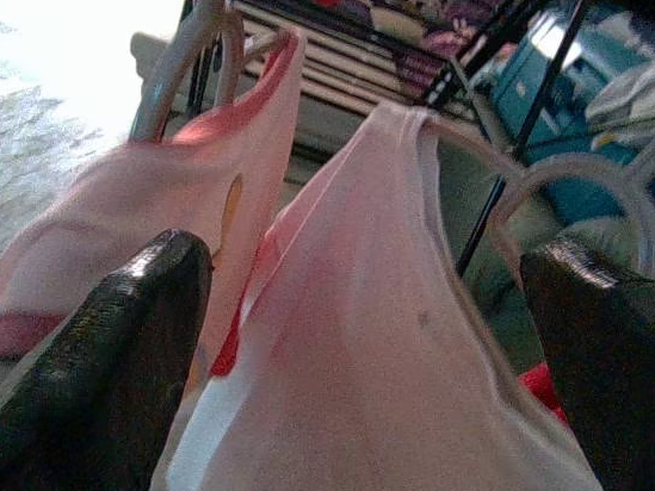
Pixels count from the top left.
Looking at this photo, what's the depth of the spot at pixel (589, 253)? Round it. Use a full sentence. The z-distance from the camera to the spot at pixel (589, 253) is 9 cm.
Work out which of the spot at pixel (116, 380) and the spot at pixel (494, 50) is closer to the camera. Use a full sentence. The spot at pixel (116, 380) and the spot at pixel (494, 50) differ in depth, and the closer of them is the spot at pixel (116, 380).
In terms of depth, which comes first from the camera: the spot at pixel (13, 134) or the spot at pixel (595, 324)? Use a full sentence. Out of the spot at pixel (13, 134) and the spot at pixel (595, 324), closest to the camera is the spot at pixel (595, 324).
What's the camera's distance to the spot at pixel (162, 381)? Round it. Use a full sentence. Seen from the camera, the spot at pixel (162, 381) lies at a depth of 8 cm.
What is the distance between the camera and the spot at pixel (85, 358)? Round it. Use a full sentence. Along the camera's viewing axis, the spot at pixel (85, 358) is 6 cm out.
